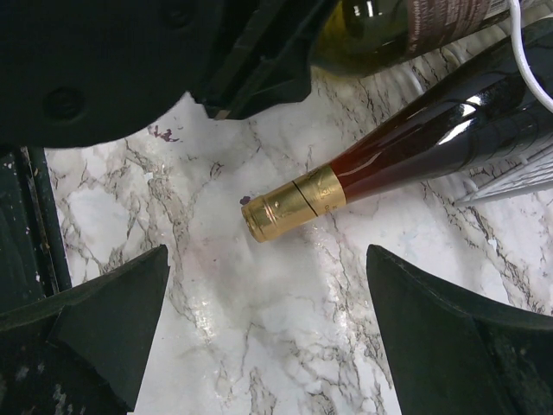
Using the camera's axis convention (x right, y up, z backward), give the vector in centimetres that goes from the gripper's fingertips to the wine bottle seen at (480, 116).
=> (12.5, 7.5, -5.0)
